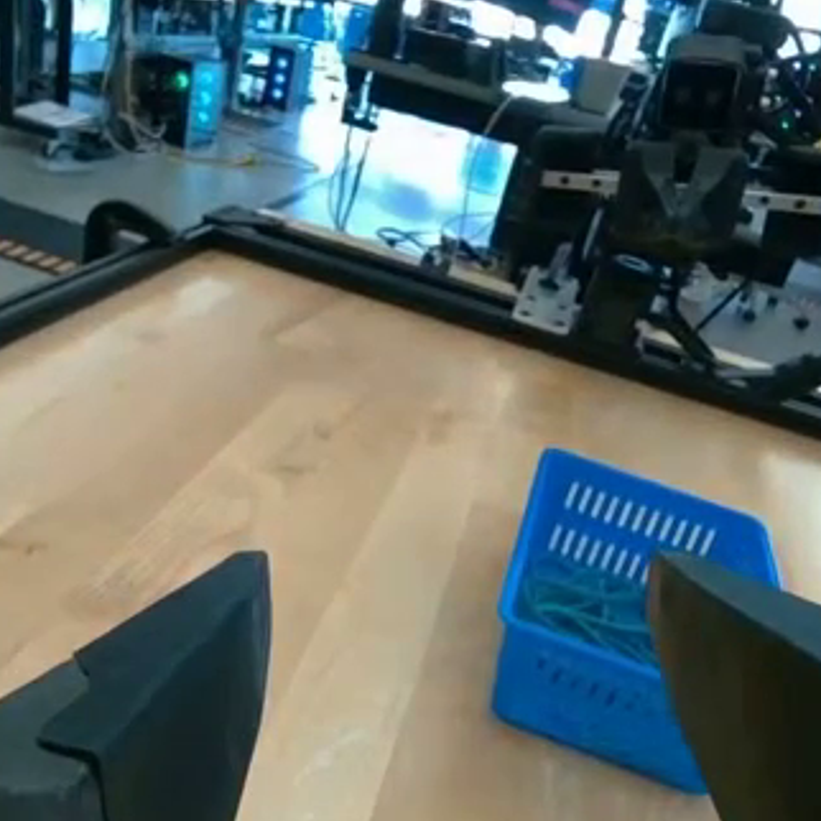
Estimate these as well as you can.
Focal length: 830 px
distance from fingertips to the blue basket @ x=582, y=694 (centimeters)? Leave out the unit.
20.9
